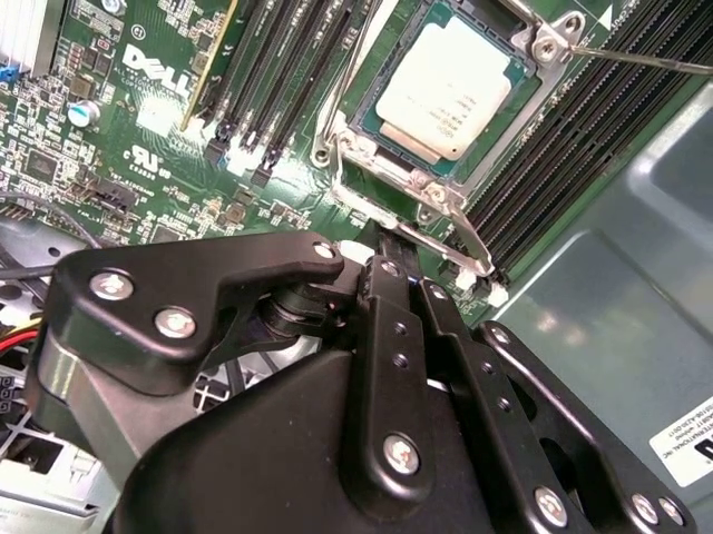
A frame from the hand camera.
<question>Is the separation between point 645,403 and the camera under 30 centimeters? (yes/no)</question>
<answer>yes</answer>
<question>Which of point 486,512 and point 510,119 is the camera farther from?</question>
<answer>point 510,119</answer>
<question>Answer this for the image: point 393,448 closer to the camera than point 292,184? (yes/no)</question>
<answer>yes</answer>
